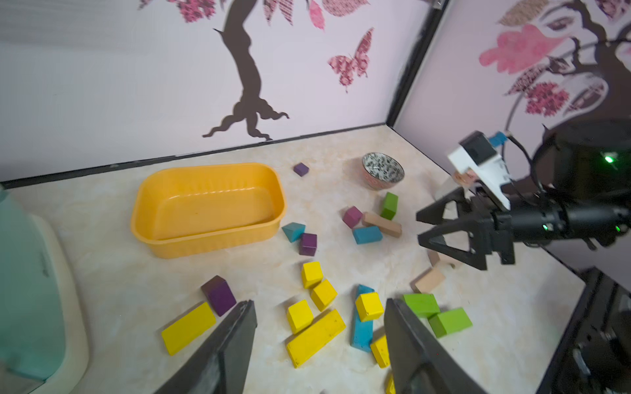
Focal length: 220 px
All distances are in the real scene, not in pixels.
Straight-line distance, the spot at column 335, row 307 to the spot at column 89, row 31? Roughly is fine.
Answer:
approximately 60 centimeters
Judge whether the spot at column 219, row 213 lies more than 20 centimeters away from the camera. (Y/N)
Answer:
Y
Give me the range from the camera to the spot at column 335, row 307. Roughly is fine.
Answer:
approximately 38 centimeters
Which of these is closer to the viewer: the spot at column 112, row 45 or the spot at column 102, row 303?
Answer:
the spot at column 102, row 303
